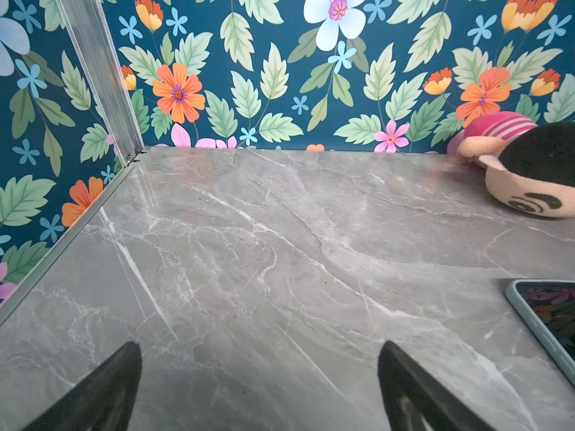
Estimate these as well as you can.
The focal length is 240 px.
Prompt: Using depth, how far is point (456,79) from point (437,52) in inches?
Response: 2.1 inches

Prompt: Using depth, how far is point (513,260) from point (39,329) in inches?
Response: 17.5 inches

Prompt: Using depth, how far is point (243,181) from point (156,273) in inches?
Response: 6.8 inches

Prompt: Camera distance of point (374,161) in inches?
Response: 16.7 inches

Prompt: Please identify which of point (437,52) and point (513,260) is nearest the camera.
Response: Point (513,260)

